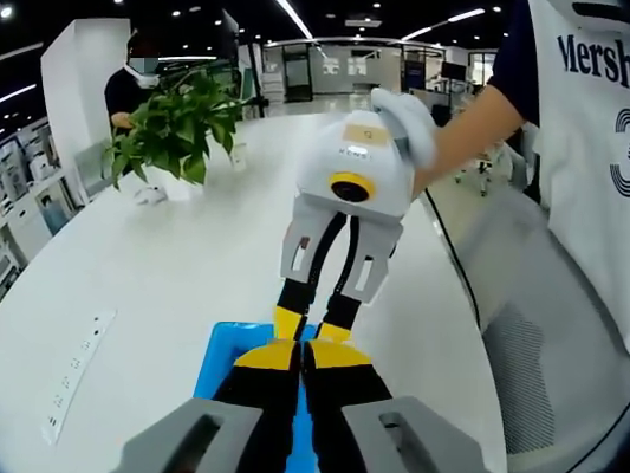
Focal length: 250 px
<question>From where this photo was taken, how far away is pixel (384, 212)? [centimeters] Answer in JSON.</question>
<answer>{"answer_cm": 16.1}</answer>
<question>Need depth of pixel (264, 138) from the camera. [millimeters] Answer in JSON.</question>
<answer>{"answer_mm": 1097}</answer>
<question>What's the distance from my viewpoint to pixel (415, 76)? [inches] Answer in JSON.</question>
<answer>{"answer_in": 188.0}</answer>
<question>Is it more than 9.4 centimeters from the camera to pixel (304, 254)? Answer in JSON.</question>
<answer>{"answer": true}</answer>
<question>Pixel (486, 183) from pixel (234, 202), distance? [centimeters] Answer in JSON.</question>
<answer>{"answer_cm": 275.4}</answer>
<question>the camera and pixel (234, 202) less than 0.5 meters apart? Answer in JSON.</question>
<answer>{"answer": false}</answer>
